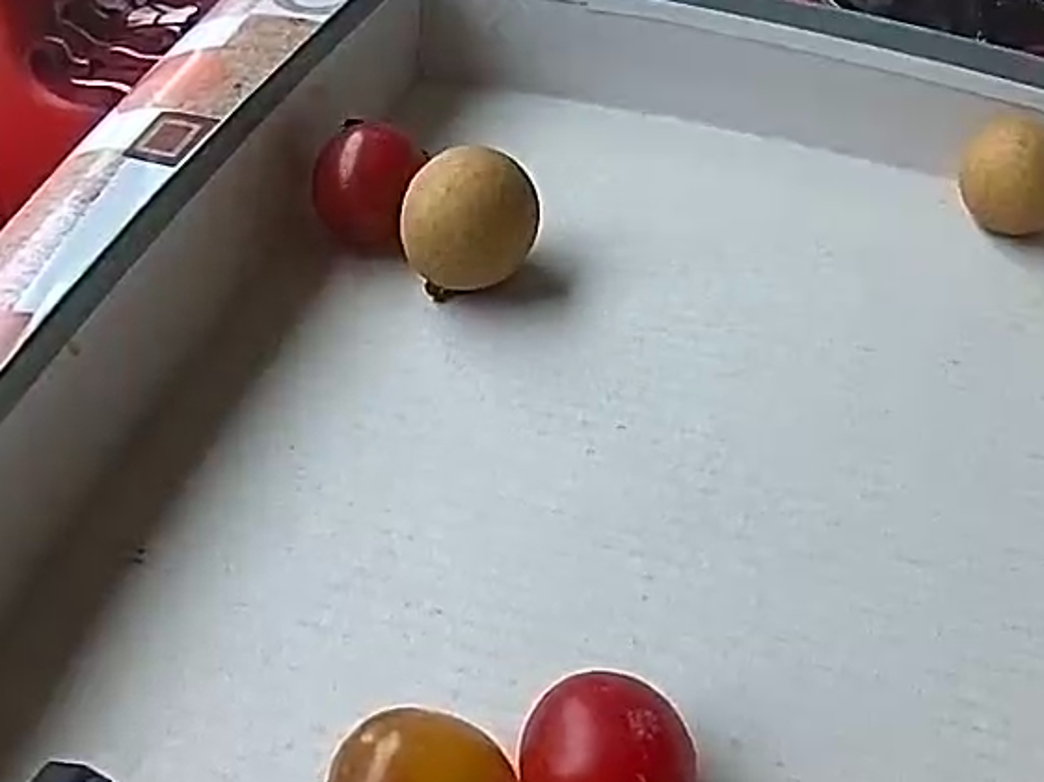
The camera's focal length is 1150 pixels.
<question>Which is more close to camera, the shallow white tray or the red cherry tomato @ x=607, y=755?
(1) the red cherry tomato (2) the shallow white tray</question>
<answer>1</answer>
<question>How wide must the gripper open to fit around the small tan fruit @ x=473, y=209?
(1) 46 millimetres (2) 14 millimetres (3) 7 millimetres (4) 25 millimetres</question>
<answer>4</answer>
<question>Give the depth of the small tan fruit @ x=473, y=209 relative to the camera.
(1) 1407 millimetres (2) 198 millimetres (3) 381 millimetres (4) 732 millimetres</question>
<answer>2</answer>
